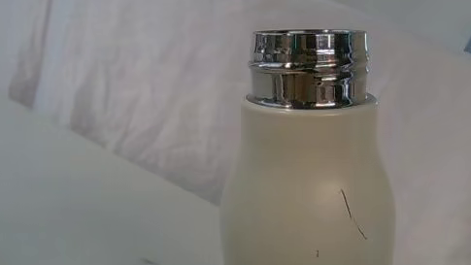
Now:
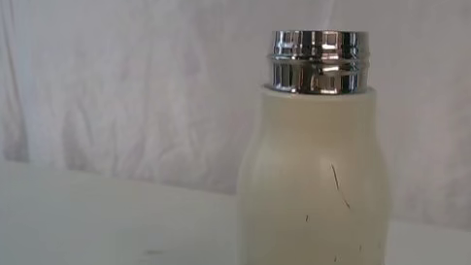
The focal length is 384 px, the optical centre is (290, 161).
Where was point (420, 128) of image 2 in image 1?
[438, 210]
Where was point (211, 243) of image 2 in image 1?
out of view
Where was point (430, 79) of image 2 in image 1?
[465, 168]
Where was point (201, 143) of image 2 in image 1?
[218, 150]
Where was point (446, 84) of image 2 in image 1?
out of view
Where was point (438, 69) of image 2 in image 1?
out of view
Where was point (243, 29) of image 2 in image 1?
hidden
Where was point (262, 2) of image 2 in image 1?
hidden
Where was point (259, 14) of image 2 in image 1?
hidden
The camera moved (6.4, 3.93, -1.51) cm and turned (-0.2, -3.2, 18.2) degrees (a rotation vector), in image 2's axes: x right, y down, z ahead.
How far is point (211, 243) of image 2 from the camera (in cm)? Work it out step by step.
Match in image 1: out of view, so can't triangulate
Estimated depth: about 42.7 cm
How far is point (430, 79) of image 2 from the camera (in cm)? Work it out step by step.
Match in image 1: (465, 168)
Lens distortion: small
Without the rotation = (465, 168) rotated by (0.2, 3.2, -18.2) degrees = (484, 107)
Shift in x = 484 - 430 = 54 px
Pixels from centre = 484 - 290 = 194 px
Depth = (focal length * move right - pixels from centre * move ahead) / shift = (384 * 6.4 - 194 * (-1.51)) / 54 = (2457.6 - (-292.94)) / 54 = 2750.54 / 54 = 50.9 cm
